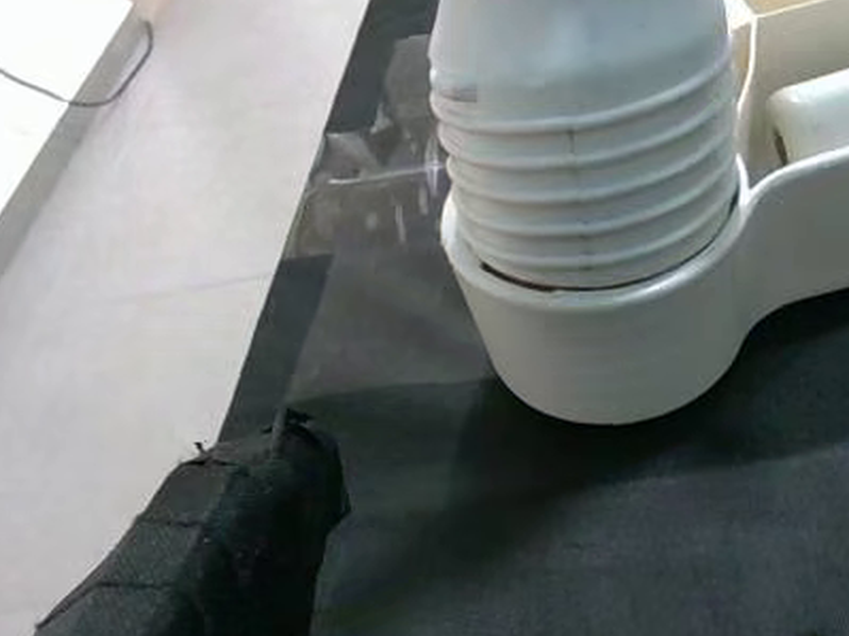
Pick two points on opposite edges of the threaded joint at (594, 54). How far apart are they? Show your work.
True size: about 5.8 cm
Opposite edges: (431, 63), (730, 48)
Size in the image = sqrt((730 - 431)^2 + (63 - 48)^2) = 299 px
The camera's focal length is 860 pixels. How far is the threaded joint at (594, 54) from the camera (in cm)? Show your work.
Depth = focal length * true size / size in the image = 860 * 5.8 / 299 = 16.7 cm
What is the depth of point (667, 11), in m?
0.154
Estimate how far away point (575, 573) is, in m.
0.204
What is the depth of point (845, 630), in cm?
18.1
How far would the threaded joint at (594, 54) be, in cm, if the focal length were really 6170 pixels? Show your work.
Depth = focal length * true size / size in the image = 6170 * 5.8 / 299 = 119.7 cm
